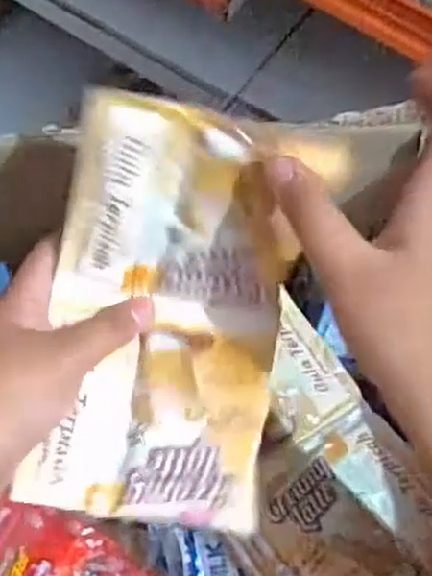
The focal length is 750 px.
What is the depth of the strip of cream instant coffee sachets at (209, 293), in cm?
33.2
